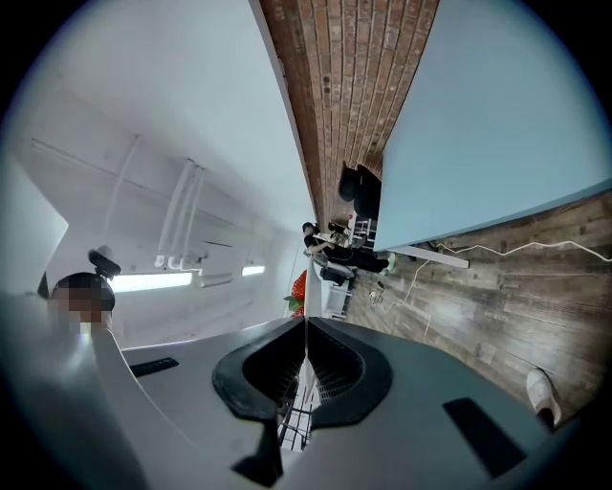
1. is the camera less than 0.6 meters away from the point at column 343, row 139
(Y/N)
N
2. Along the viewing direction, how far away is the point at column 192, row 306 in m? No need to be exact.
2.3
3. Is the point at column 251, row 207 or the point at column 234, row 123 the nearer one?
point at column 234, row 123
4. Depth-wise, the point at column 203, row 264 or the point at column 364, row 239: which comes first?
point at column 364, row 239
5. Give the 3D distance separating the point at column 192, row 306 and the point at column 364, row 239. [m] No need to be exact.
3.3
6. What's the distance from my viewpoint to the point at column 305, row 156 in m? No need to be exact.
1.3
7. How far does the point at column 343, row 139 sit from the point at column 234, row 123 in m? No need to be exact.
0.8
